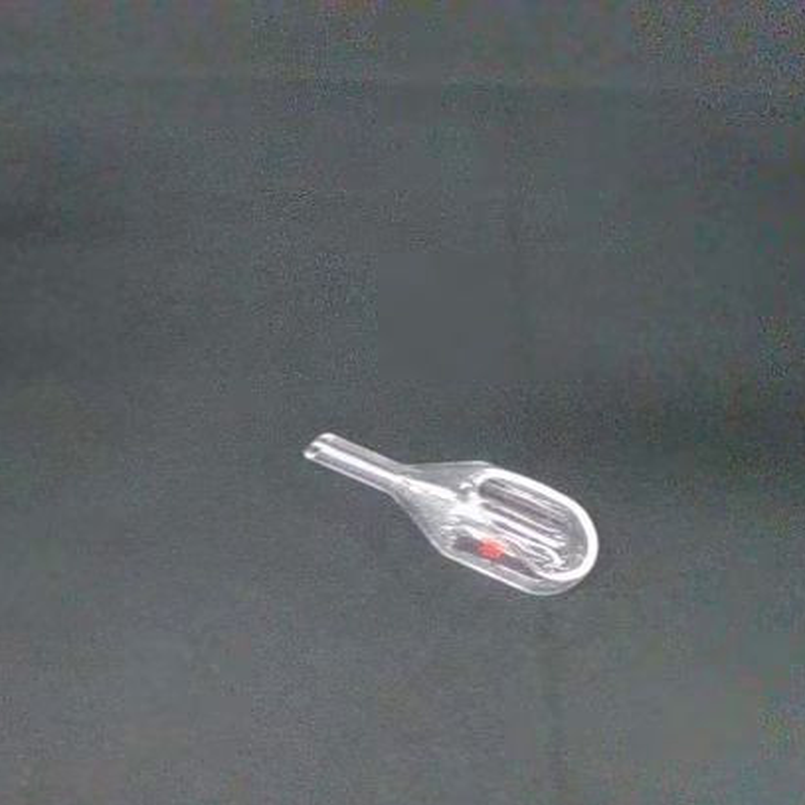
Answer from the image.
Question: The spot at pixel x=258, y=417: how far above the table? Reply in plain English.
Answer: Relative to the table, the height of the spot at pixel x=258, y=417 is 0 cm.

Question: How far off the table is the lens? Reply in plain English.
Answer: The camera is 36 cm above the table.

